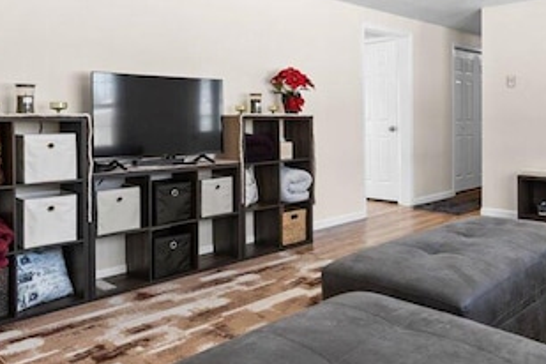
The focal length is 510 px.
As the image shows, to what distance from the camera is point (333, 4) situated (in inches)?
196

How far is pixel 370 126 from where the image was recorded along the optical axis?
254 inches

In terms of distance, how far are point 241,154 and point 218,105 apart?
0.43 meters

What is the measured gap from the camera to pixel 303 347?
1.51 m

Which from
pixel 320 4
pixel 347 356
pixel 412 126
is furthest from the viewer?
pixel 412 126

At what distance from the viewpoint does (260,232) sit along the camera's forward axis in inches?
178

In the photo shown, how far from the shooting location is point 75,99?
353 cm

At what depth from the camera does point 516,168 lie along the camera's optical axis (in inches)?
201

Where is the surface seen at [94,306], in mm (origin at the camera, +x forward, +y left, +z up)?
(3297, 1029, -713)

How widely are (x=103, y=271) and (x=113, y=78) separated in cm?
134

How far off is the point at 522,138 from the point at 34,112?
14.6 feet

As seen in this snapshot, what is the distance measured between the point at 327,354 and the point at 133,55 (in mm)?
2904

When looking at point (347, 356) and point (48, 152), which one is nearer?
point (347, 356)

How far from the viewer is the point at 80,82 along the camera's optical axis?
3525mm

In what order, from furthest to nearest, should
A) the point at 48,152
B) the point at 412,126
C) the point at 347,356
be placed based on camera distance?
1. the point at 412,126
2. the point at 48,152
3. the point at 347,356

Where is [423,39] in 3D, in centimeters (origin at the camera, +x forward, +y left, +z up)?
(599, -189, 179)

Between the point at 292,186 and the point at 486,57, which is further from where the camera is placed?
the point at 486,57

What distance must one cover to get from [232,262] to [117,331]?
4.05 ft

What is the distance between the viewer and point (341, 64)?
5.13m

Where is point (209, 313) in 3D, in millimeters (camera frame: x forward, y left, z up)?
(3060, 336, -726)

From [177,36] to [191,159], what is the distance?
96cm

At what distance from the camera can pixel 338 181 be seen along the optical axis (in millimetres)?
5227

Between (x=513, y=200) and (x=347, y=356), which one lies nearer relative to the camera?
(x=347, y=356)
